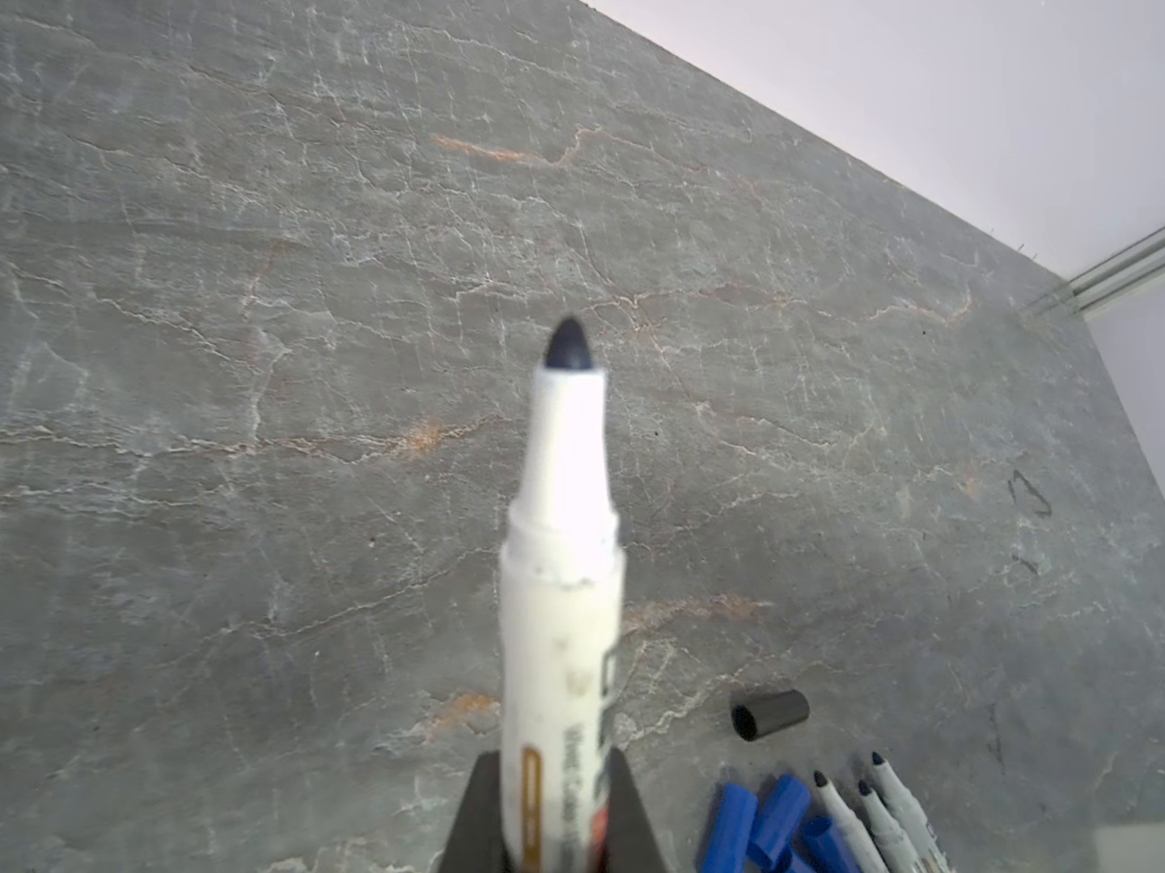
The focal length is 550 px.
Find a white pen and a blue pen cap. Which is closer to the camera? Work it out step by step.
White pen: pixel (561, 558), depth: about 5.4 cm
Blue pen cap: pixel (826, 841), depth: about 22.3 cm
Depths: 5.4 < 22.3
Closer to the camera: white pen
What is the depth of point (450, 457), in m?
0.23
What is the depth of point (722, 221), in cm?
37.3
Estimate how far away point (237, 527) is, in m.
0.19
